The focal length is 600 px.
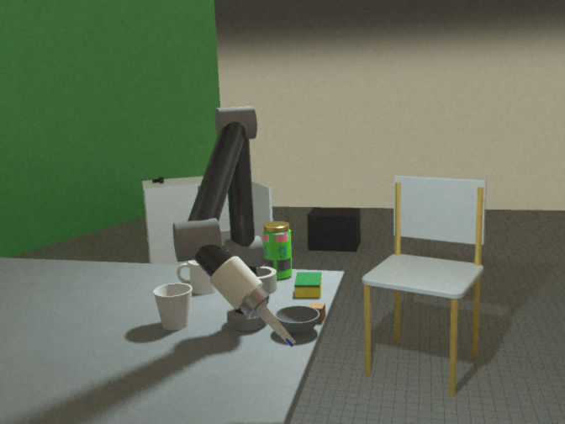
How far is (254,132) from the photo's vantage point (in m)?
1.255

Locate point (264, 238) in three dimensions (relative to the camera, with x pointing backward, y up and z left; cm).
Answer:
(-163.2, -7.3, 5.0)

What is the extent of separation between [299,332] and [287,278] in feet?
1.257

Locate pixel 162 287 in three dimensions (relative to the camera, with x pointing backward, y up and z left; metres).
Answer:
(-1.381, -0.175, 0.279)

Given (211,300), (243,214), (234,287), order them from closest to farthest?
(234,287), (243,214), (211,300)

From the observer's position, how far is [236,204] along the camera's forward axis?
1.277 metres

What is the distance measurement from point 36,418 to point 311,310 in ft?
1.978

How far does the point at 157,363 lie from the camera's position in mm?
1186

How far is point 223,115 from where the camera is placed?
1.230 metres

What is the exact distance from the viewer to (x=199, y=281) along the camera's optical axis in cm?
155.2

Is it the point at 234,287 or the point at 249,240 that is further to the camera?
the point at 249,240

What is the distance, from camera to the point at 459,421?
233.6 centimetres

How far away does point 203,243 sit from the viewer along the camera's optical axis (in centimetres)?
103.1

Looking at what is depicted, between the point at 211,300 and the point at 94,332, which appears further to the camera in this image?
the point at 211,300

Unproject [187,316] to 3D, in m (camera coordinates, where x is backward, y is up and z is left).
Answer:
(-1.351, -0.238, 0.217)

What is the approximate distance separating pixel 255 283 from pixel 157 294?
0.390 metres

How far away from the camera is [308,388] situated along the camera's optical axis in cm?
261.4

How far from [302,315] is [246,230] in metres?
0.239

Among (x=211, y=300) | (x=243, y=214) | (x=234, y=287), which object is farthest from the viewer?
(x=211, y=300)

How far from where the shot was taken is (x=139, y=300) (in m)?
1.529

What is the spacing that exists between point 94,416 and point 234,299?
31.0 centimetres

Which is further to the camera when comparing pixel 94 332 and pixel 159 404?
pixel 94 332

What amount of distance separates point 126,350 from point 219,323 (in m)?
0.223
